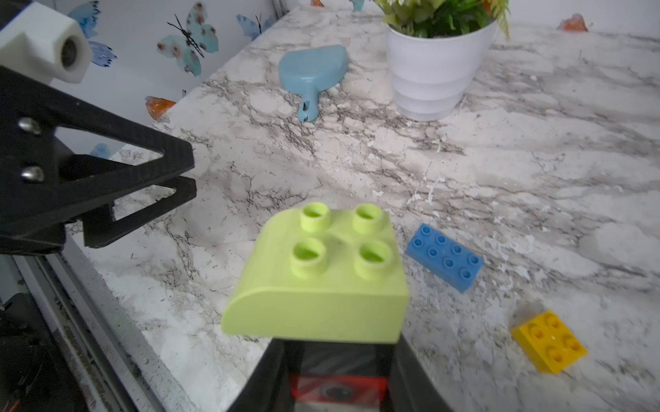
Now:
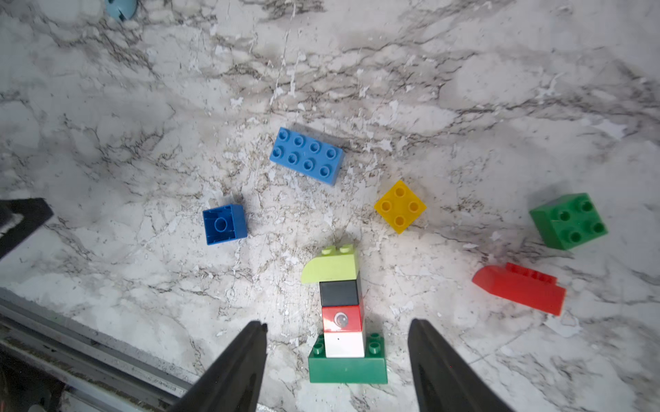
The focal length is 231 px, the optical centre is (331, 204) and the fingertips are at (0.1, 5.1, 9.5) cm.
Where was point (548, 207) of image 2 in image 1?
out of view
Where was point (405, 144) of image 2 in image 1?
[544, 277]
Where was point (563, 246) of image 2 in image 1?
out of view
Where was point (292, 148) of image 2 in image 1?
[432, 243]
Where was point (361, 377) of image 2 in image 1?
out of view
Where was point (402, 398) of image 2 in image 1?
out of view
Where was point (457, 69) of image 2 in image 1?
[595, 228]
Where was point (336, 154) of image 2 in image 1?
[480, 262]
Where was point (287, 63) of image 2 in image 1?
[428, 179]
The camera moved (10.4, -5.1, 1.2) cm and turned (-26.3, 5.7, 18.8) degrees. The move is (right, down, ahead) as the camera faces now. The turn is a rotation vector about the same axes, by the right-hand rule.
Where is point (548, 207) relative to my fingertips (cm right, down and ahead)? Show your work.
In image 1: out of view, so can't triangulate
Depth ≈ 18.4 cm
Right of the camera = (x − centre x) × depth / focal length = (548 − 331) × 18.4 / 231 = 17.3 cm
Down from the camera = (y − centre y) × depth / focal length = (207 − 204) × 18.4 / 231 = 0.2 cm
From the fingertips = (right, down, depth) − fingertips = (17.3, 0.2, 18.4) − (0.1, 5.1, 9.5) = (17.2, -4.9, 8.9) cm
Between the fingers? no
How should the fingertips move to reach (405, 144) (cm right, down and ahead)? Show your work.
In image 1: (544, 277)
Lens distortion: small
Without the rotation = (544, 277) rotated by (26.3, -5.7, -18.8) degrees = (505, 104)
Parallax in x = 505 − 405 = 100 px
Pixels from centre = 505 − 331 = 174 px
Depth = (focal length × move right − pixels from centre × move ahead) / parallax = (231 × 10.4 − 174 × 1.2) / 100 = (2402.4 − 208.8) / 100 = 2193.6 / 100 = 21.9 cm
Right of the camera ≈ 7.0 cm
Down from the camera ≈ -5.3 cm
From the fingertips = (right, down, depth) − fingertips = (7.0, -5.3, 21.9) − (0.1, 5.1, 9.5) = (6.9, -10.4, 12.4) cm
Between the fingers? no
